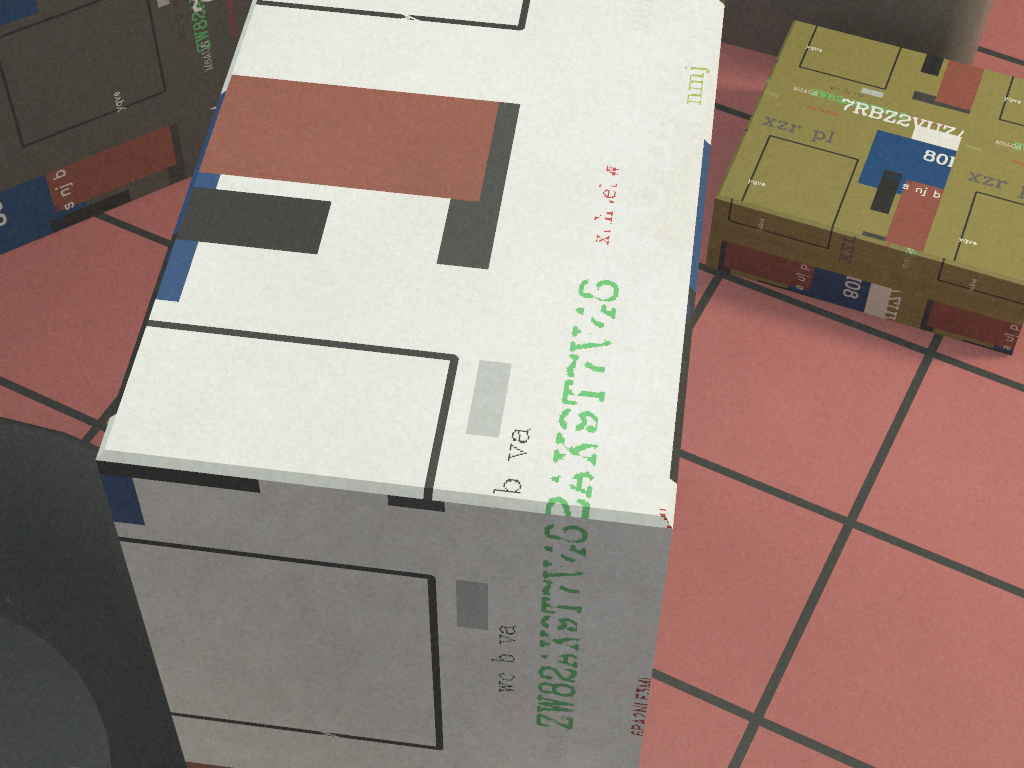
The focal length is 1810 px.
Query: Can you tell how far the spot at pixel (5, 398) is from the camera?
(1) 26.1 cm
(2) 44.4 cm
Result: 2
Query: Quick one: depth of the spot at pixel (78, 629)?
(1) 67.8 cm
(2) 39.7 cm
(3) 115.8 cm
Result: 2
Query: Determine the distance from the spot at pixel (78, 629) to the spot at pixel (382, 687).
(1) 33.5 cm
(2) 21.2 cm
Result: 2
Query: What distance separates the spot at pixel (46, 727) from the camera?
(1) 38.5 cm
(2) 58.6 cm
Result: 1
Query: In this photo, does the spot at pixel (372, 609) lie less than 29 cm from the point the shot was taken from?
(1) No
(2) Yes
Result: 2
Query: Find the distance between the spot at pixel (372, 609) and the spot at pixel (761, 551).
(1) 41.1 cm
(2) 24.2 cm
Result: 2
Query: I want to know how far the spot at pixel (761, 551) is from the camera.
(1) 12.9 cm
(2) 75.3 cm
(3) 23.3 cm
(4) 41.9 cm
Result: 4
